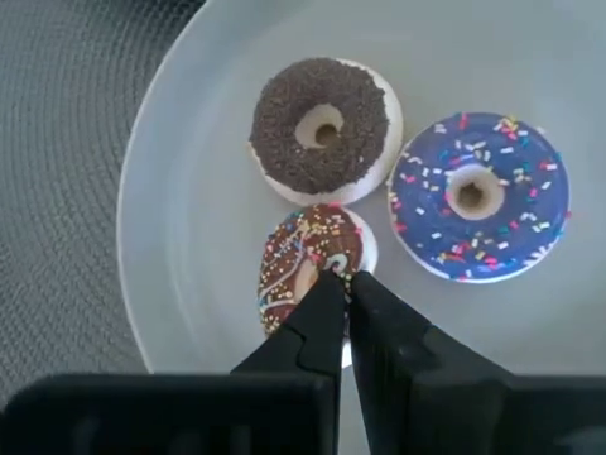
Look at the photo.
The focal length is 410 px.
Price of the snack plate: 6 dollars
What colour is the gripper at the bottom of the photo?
Black
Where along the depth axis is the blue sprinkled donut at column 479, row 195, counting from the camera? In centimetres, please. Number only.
12.2
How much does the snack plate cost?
The snack plate costs 6 dollars.
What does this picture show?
A black gripper reaches over a pale round plate holding three toy-like donuts with different toppings, on a grey textured surface.
